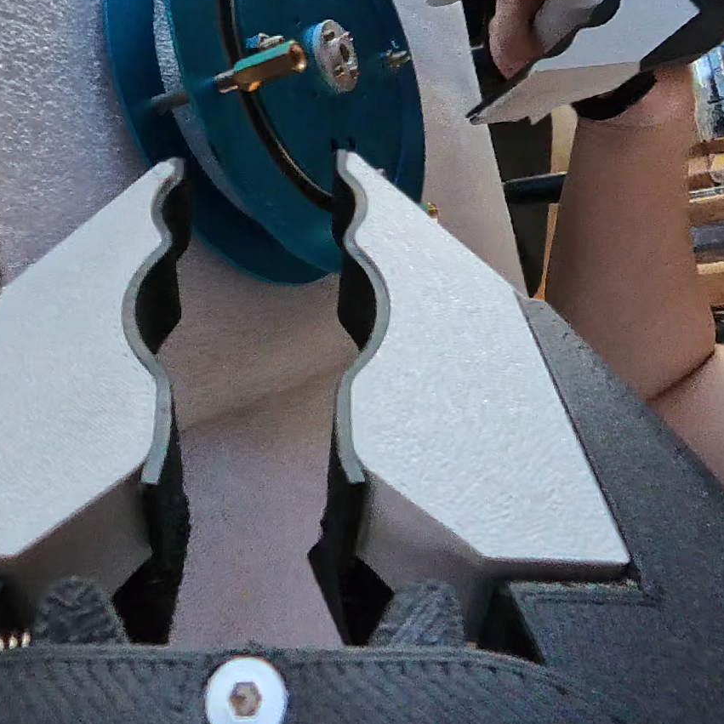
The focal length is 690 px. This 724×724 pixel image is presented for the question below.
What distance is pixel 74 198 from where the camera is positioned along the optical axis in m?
0.135

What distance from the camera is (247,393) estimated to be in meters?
0.178

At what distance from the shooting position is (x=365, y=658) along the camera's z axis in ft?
0.195

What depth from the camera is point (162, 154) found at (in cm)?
15.2

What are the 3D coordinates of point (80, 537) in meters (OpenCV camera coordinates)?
(-0.028, 0.016, 0.068)

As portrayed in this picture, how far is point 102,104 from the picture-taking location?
0.464 ft

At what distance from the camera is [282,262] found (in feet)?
0.606

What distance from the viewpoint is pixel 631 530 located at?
0.245 feet

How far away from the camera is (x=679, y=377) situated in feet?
1.524

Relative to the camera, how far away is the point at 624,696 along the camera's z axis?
64 mm
